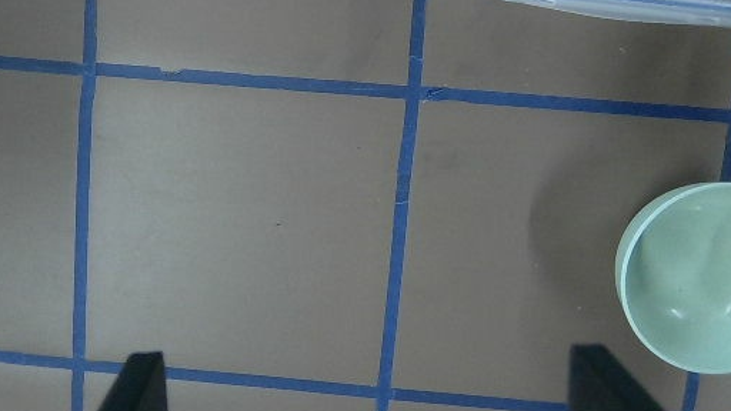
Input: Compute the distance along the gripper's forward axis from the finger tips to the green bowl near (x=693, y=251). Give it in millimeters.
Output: 328 mm in the pointing direction.
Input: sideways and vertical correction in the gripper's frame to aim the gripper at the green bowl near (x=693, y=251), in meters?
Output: It's 0.269 m to the right and 0.074 m down in the gripper's frame.
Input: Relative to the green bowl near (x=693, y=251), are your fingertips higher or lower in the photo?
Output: In the photo, the fingertips appear lower than the green bowl near (x=693, y=251).
